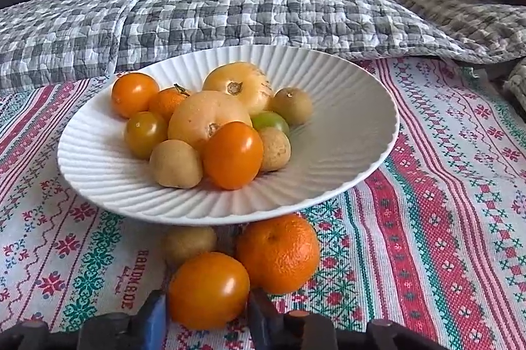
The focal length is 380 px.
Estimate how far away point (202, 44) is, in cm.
36.5
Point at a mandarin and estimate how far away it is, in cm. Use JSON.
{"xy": [278, 253], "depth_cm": 16.1}
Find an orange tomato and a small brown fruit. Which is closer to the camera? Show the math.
Orange tomato: pixel (209, 297), depth ≈ 14.9 cm
Small brown fruit: pixel (188, 243), depth ≈ 18.2 cm
Depths: 14.9 < 18.2
Closer to the camera: orange tomato
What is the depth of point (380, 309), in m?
0.15
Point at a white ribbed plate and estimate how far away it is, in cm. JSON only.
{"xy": [343, 174], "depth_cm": 17.3}
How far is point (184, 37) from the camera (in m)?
0.37
